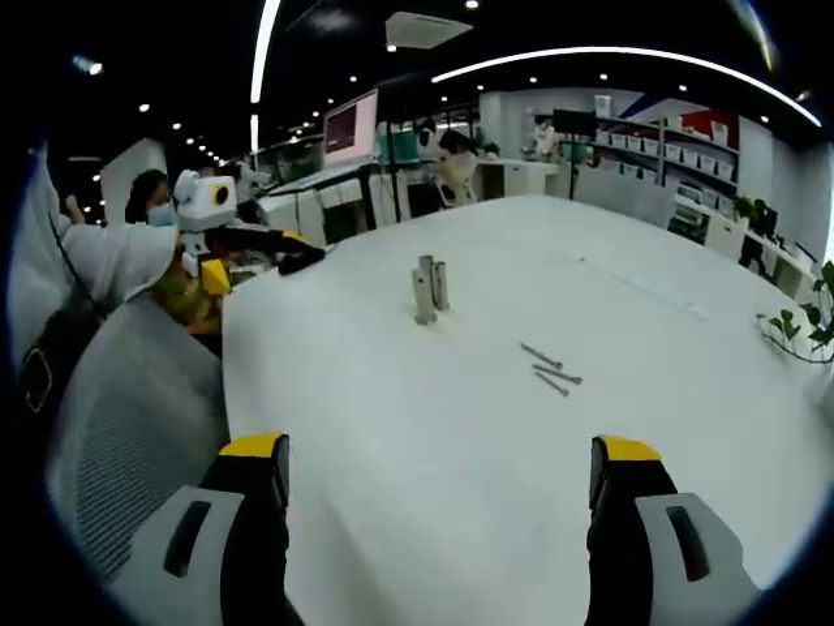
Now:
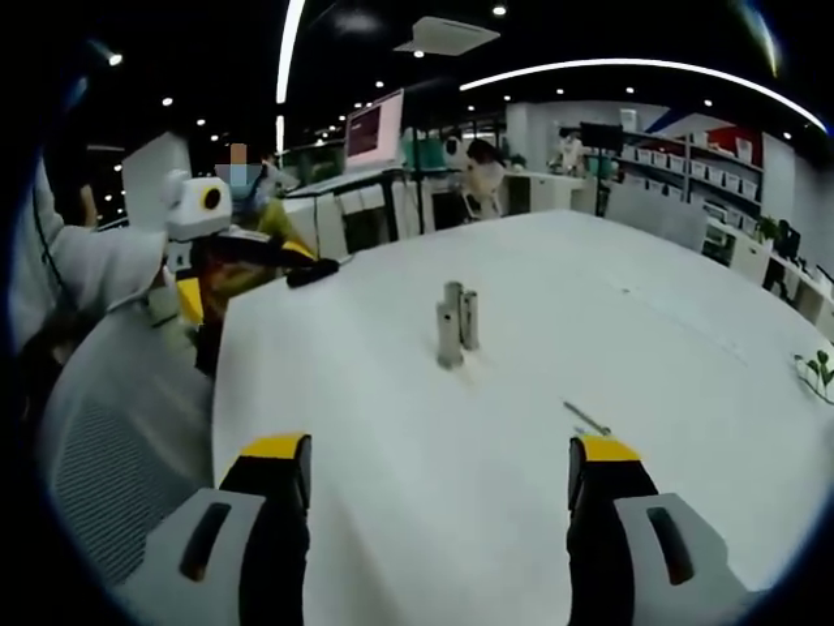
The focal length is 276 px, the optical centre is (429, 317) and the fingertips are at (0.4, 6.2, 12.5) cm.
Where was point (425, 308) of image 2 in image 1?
[402, 279]
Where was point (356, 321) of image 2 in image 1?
[344, 297]
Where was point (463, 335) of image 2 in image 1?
[435, 298]
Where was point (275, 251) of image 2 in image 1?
[277, 239]
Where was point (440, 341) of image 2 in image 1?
[416, 304]
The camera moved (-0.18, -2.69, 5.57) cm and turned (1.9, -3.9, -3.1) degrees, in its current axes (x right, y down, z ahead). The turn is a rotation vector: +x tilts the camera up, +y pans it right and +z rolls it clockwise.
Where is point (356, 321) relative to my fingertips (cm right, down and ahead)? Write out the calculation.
In image 1: (344, 297)
Lens distortion: too large to triangulate
Depth by eye ~ 35.5 cm
Right of the camera ~ -9.6 cm
Down from the camera ~ 0.5 cm
From the fingertips = (right, down, depth) - fingertips = (-9.6, 0.5, 35.5) - (0.4, 6.2, 12.5) = (-10.0, -5.7, 23.0) cm
Would the fingertips close on that exact spot? no
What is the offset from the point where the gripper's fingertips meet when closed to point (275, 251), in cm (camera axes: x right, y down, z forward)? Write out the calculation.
In image 1: (277, 239)
Lens distortion: too large to triangulate
Depth by eye ~ 26.9 cm
Right of the camera ~ -17.3 cm
Down from the camera ~ -7.5 cm
From the fingertips = (right, down, depth) - fingertips = (-17.3, -7.5, 26.9) - (0.4, 6.2, 12.5) = (-17.7, -13.7, 14.4) cm
Would the fingertips close on that exact spot? no
